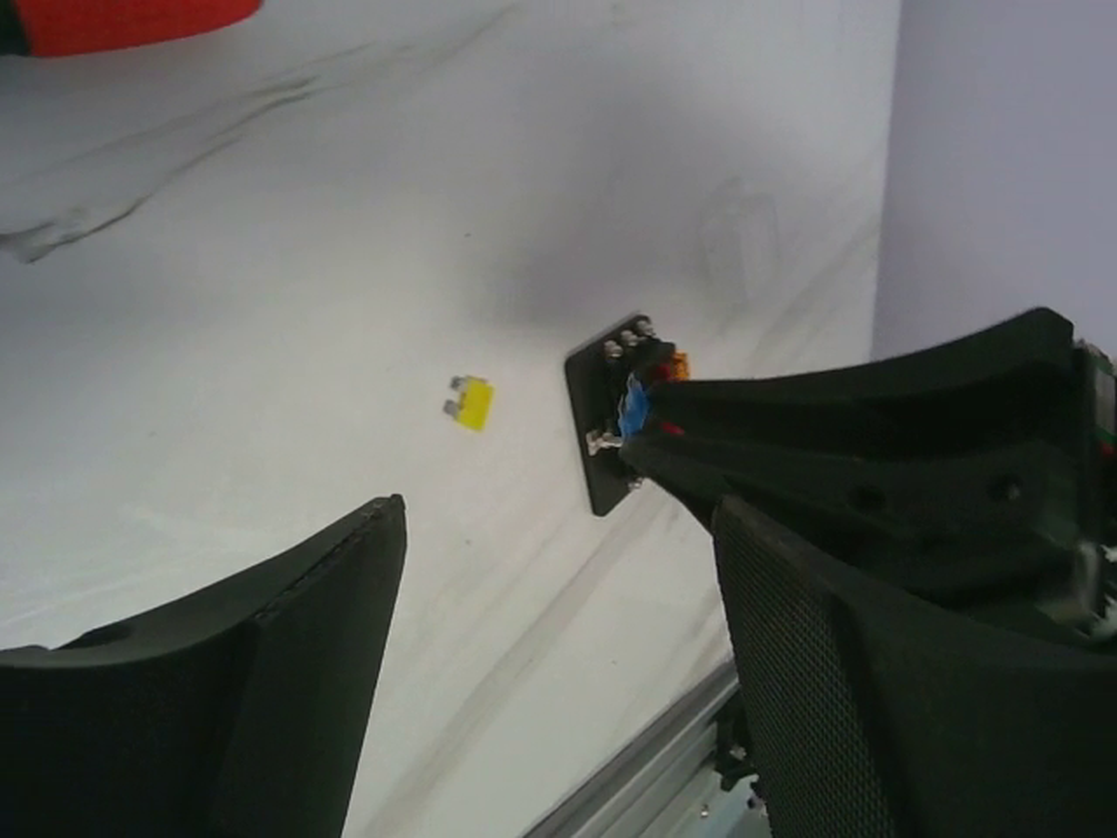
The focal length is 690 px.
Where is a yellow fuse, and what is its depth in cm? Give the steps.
Location: (466, 409)
Opposite edges: (462, 425), (475, 378)
Size in pixels = sqrt((475 - 462)**2 + (425 - 378)**2) = 49 px
True size ~ 1.9 cm
Depth = focal length * true size / size in pixels = 690 * 1.9 / 49 = 26.8 cm
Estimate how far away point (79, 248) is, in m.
0.163
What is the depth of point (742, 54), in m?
0.415
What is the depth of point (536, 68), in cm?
27.8
